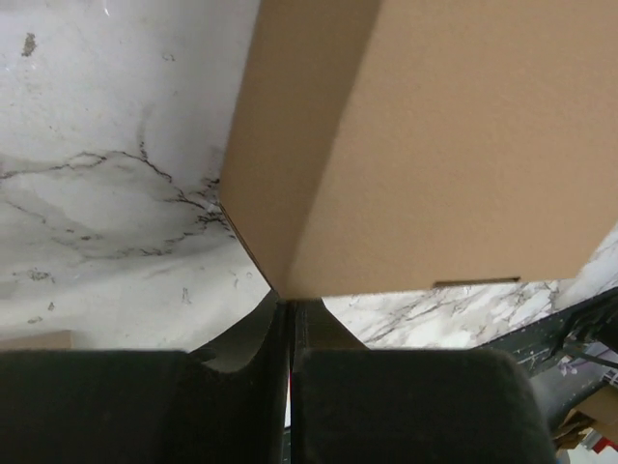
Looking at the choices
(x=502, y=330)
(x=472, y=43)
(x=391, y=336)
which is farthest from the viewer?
(x=502, y=330)

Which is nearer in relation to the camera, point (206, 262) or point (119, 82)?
point (119, 82)

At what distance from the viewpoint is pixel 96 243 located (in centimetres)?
13.4

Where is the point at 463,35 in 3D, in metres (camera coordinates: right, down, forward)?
(0.034, -0.046, 0.085)

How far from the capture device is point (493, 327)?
35.5 centimetres

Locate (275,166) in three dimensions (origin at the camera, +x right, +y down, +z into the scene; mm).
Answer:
(-10, -19, 105)

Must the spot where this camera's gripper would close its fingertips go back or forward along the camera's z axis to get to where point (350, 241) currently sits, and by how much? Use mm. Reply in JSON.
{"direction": "back", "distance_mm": 47}

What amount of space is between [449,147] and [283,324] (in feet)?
0.21

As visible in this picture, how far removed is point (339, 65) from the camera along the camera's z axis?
0.08m

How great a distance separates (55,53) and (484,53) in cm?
11.1

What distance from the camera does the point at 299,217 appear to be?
3.72 inches

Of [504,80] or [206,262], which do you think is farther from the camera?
[206,262]

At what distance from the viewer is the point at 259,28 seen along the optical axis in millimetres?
117

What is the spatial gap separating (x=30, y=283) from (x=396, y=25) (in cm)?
14.1

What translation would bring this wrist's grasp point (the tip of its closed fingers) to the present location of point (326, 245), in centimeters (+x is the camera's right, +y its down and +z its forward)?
(1.1, -1.6, -5.0)

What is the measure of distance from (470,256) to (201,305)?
0.12 metres

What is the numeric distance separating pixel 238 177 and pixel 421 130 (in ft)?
0.21

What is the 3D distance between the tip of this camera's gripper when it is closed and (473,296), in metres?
0.20

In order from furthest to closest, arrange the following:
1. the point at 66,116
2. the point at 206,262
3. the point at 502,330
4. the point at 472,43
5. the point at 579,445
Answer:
the point at 579,445 → the point at 502,330 → the point at 206,262 → the point at 66,116 → the point at 472,43

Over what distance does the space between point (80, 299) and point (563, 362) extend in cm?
61.4

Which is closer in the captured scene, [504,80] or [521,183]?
[504,80]

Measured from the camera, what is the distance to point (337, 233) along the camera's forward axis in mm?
98

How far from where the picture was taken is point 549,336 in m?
0.45

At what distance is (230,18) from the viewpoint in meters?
0.12

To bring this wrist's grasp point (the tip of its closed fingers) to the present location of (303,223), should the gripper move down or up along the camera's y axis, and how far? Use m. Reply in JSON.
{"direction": "up", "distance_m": 0.022}

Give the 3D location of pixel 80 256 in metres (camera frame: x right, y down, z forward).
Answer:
(-0.083, 0.007, 0.134)

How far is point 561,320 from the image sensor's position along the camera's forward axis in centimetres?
43.3
